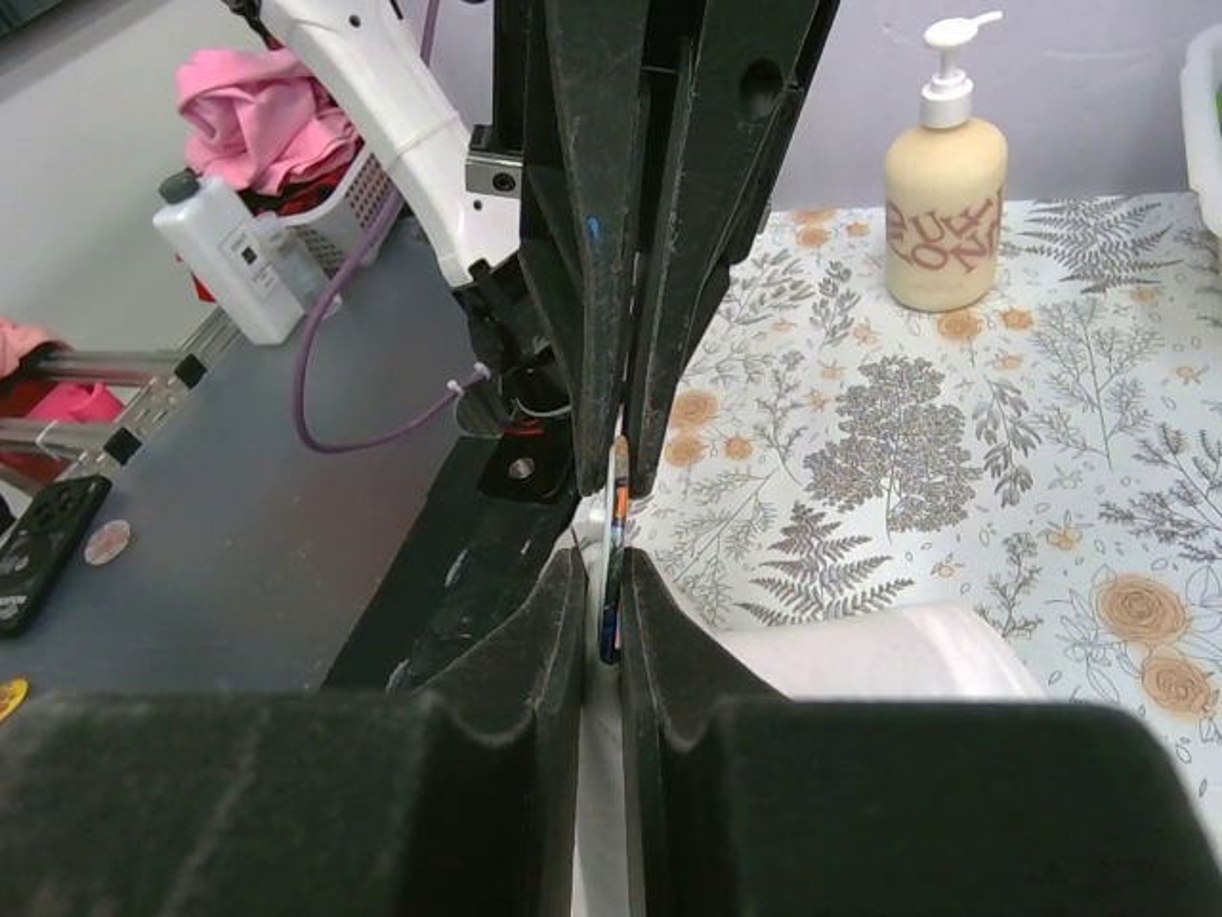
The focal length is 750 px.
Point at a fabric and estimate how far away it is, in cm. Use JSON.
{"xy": [270, 132], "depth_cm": 78.1}
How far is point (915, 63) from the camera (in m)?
0.624
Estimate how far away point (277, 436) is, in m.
0.694
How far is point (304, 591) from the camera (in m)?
0.558
